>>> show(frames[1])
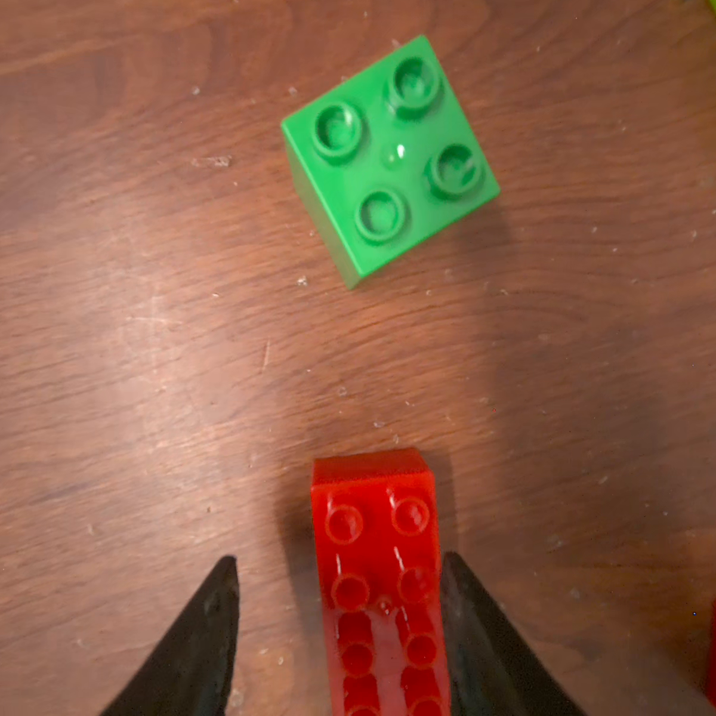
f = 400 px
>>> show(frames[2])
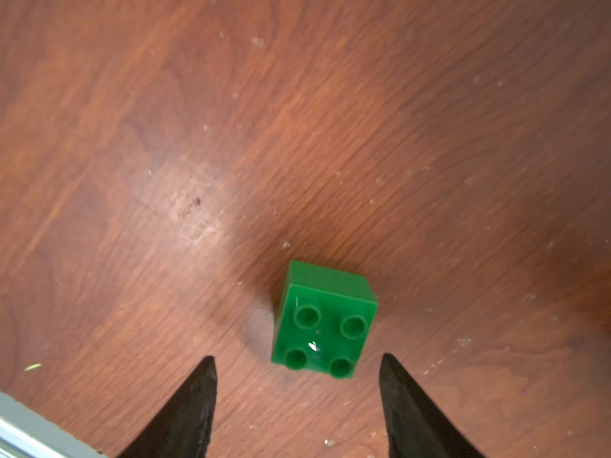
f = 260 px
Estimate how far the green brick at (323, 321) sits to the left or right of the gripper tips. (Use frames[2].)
I'd say 0.7 cm right.
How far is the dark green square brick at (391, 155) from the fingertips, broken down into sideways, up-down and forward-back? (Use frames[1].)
Looks like 0.8 cm right, 8.5 cm up and 2.2 cm forward.
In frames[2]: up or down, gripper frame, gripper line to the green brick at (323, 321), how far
Go 1.9 cm up.
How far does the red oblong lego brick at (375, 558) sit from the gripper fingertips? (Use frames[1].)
0.8 cm away.
